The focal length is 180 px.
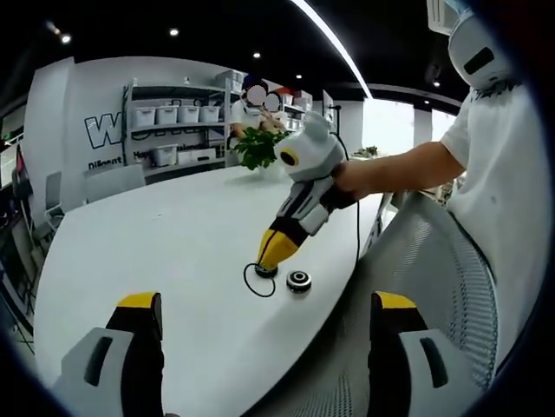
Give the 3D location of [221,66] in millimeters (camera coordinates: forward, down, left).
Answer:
(2682, -2845, 1022)

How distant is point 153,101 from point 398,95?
6.05 m

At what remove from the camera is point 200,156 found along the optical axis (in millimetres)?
2624

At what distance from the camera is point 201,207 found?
649 mm

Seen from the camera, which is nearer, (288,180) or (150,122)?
(288,180)

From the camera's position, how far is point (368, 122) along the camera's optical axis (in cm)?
472.2

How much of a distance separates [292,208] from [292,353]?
0.634ft

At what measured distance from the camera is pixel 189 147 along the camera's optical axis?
9.033 ft

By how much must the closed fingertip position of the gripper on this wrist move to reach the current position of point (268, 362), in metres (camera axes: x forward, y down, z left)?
(0.052, 0.125, 0.010)

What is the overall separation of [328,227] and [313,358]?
376mm

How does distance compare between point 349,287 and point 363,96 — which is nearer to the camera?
point 349,287

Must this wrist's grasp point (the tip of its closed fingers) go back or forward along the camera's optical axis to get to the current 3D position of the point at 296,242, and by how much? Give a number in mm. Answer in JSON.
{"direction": "forward", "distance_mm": 89}

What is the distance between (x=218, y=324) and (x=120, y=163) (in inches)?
105.87

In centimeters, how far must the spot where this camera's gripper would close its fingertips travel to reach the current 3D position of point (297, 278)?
19.0

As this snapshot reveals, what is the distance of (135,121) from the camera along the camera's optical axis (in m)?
1.48

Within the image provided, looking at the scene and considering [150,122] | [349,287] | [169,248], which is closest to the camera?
[349,287]

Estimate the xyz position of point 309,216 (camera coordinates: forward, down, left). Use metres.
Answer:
(0.200, 0.006, -0.039)

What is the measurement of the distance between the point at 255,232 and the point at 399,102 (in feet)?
20.16

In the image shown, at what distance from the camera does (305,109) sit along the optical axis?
13.997 feet

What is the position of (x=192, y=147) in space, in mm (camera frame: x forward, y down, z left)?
(2791, -1091, 1392)

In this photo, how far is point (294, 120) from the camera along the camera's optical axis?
404.4 centimetres

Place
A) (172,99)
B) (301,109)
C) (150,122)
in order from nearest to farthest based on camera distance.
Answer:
(150,122)
(172,99)
(301,109)

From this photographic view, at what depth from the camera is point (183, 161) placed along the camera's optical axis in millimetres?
2417

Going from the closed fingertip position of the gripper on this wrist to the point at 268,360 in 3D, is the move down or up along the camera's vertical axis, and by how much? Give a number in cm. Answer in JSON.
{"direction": "down", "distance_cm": 12.4}

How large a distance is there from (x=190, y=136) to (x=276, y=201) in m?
2.72

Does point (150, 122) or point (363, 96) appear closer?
point (150, 122)

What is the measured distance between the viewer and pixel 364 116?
15.560 ft
